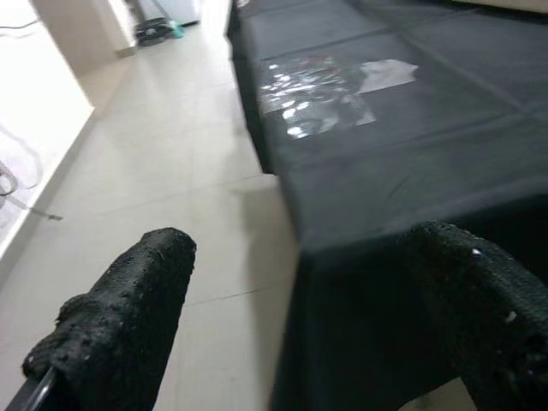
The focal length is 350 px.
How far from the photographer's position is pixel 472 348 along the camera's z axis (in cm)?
7.1

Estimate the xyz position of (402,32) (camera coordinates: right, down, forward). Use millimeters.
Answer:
(150, -207, 414)

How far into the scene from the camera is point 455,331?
0.076 meters

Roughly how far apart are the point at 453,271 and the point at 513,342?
0.065 feet

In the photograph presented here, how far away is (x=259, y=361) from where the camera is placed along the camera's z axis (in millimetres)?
843

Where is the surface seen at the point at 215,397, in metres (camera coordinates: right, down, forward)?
(-0.142, 0.442, 0.802)

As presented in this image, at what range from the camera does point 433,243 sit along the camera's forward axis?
0.087 m

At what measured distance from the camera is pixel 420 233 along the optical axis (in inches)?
3.72

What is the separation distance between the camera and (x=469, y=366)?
71mm

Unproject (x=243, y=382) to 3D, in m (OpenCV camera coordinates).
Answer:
(-0.078, 0.413, 0.815)

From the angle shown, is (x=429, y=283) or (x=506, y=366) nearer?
(x=506, y=366)

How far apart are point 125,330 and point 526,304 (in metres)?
0.070

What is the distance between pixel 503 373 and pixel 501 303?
0.012 meters

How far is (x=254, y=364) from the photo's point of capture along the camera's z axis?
0.842m

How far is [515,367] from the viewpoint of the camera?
0.199 feet

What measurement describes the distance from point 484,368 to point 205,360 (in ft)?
2.988

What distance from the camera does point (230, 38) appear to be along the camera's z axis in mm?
907

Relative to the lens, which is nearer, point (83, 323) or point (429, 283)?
point (83, 323)

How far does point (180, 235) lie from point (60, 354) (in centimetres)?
4.3

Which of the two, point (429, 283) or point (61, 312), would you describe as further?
point (429, 283)
